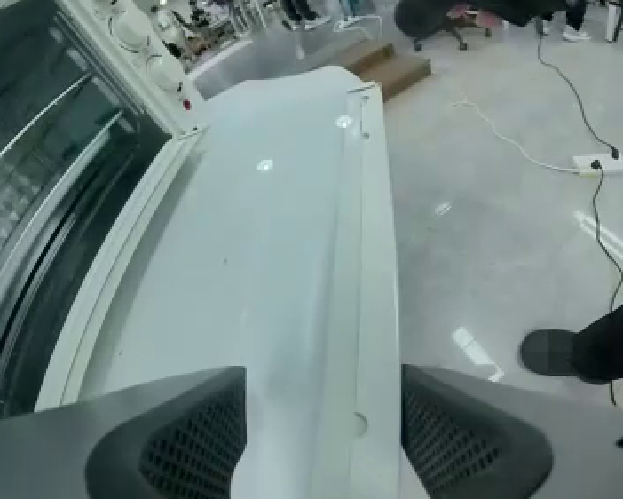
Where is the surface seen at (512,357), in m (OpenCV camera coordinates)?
(0.559, 0.312, 0.622)

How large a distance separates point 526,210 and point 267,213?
100.0 cm

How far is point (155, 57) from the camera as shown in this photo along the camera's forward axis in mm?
230

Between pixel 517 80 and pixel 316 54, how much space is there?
4.679ft

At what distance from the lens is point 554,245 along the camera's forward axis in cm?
69.2

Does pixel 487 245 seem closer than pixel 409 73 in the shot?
Yes

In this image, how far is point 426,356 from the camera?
732mm

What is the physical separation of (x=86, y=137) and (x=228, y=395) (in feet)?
0.96

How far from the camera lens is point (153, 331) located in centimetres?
17.1

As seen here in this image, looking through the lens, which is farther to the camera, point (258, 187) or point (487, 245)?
point (487, 245)

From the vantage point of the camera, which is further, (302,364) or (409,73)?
(409,73)

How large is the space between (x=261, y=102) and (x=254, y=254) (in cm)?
25.6

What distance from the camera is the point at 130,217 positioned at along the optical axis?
218mm

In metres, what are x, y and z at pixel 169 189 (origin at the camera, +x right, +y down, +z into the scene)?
(-0.157, -0.065, 0.274)

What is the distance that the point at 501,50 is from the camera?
1318 mm

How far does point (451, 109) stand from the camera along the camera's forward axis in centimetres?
120.7

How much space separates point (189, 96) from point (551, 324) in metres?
0.99

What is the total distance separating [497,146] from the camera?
3.192 ft

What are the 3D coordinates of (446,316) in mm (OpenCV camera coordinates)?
(413, 211, 763)

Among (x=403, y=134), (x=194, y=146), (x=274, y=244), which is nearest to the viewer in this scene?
(x=274, y=244)

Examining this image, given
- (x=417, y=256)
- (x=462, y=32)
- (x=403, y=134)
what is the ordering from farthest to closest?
(x=462, y=32) → (x=403, y=134) → (x=417, y=256)

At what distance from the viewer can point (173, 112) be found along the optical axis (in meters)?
0.26

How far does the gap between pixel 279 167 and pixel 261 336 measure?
0.462 feet
